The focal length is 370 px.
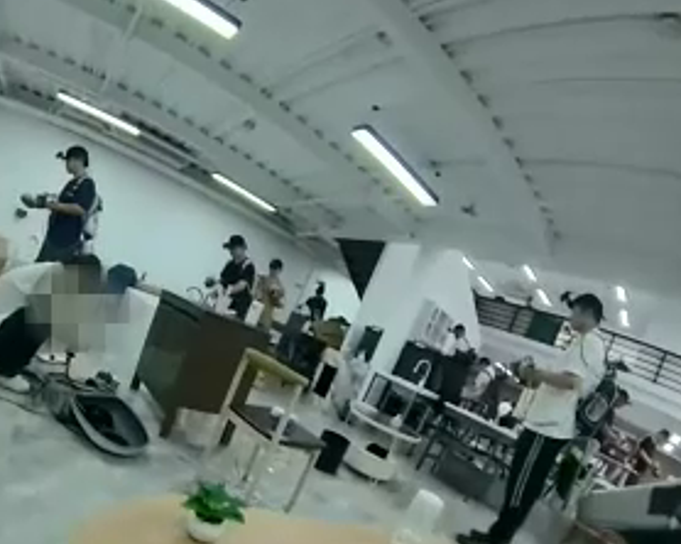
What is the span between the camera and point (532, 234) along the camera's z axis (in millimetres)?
3920

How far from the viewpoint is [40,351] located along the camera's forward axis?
209.8cm

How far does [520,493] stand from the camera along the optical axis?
192.8 cm

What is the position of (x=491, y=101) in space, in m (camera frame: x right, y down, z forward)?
(1.099, -1.283, 2.764)

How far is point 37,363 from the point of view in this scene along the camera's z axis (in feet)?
5.993

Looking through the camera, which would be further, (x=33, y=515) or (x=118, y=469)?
(x=118, y=469)

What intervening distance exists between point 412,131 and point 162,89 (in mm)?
2929

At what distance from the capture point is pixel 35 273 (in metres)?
1.598

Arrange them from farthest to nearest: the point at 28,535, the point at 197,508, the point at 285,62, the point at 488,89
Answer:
the point at 285,62, the point at 488,89, the point at 28,535, the point at 197,508

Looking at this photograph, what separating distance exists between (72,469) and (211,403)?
922 millimetres

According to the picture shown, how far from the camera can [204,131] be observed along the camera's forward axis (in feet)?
16.573

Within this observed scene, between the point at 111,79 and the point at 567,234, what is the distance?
5.514 meters

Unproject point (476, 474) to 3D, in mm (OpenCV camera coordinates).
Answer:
(1519, 2025, 3457)

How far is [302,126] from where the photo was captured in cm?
416.5

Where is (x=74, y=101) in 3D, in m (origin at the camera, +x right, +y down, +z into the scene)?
(-3.315, -2.506, 4.273)

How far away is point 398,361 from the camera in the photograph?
4816mm

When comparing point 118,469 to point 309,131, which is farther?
point 309,131

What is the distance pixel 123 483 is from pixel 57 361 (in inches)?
56.15

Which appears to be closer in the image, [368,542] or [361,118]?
[368,542]

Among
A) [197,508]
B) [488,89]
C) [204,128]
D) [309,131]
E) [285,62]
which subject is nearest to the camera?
[197,508]

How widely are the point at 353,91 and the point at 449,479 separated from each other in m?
3.936

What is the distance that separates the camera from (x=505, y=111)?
9.152 feet

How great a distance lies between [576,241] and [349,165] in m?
2.630
